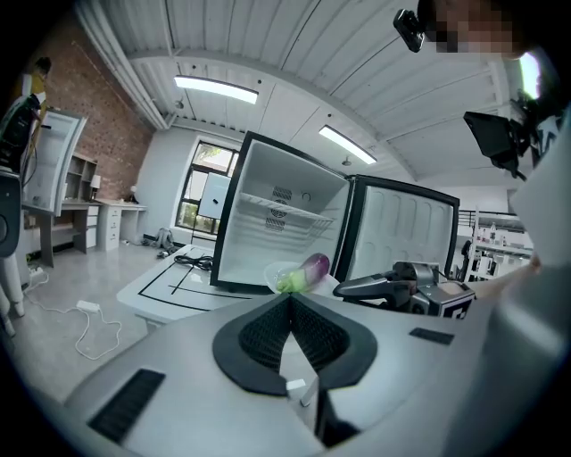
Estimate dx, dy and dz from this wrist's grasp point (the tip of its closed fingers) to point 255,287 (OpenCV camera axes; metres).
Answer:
(-0.106, 0.134, 0.285)

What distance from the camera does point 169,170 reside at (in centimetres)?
236.6

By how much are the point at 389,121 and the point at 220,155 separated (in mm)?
3589

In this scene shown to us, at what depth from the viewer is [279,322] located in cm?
9.0

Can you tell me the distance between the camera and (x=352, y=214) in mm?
445

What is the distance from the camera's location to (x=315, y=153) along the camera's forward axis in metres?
3.112

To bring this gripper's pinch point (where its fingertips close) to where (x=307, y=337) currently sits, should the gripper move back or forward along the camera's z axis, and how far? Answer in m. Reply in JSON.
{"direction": "back", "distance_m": 0.027}

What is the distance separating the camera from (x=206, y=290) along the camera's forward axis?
1.163 ft

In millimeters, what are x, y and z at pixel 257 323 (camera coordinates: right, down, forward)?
(-17, 56, 69)

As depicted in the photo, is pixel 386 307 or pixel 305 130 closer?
pixel 386 307

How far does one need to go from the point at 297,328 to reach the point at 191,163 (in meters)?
3.901

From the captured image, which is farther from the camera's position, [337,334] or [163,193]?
[163,193]

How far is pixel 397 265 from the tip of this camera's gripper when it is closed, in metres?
0.194

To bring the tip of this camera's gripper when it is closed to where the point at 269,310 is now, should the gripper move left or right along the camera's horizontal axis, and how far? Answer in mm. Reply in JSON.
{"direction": "left", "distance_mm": 19}

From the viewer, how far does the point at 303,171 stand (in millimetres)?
477

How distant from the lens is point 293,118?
204.0 centimetres

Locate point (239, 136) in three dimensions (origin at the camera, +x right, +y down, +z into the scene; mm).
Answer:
(-1133, -2198, 2769)

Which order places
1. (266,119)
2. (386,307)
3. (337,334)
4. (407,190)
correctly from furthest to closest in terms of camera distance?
1. (266,119)
2. (407,190)
3. (386,307)
4. (337,334)

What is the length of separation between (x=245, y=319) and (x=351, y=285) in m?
0.169

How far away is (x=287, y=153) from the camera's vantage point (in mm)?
393

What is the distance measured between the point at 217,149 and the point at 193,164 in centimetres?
71.5

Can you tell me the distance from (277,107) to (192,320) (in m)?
2.747

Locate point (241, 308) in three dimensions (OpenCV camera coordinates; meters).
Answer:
(-0.031, 0.054, 0.080)

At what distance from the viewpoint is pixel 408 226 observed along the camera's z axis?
371mm

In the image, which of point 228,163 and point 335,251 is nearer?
point 335,251

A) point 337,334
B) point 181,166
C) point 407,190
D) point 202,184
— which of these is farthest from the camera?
point 202,184

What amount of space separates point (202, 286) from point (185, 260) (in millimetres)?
188
